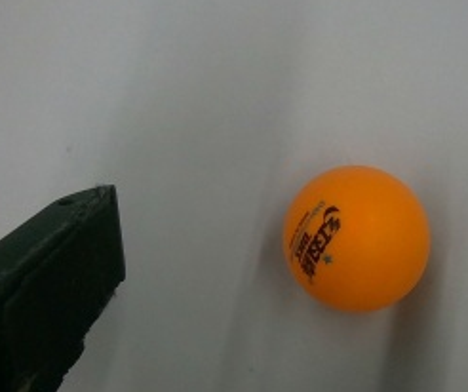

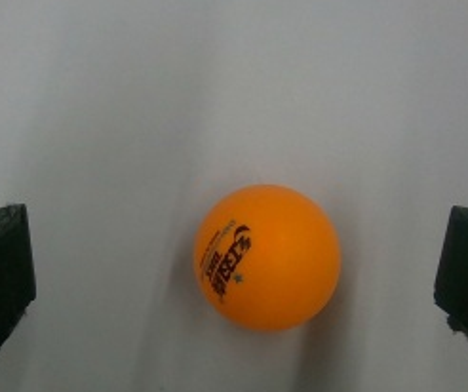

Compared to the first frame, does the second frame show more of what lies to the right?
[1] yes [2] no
1
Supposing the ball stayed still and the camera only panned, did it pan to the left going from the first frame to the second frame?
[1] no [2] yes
1
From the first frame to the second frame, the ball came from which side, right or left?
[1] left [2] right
2
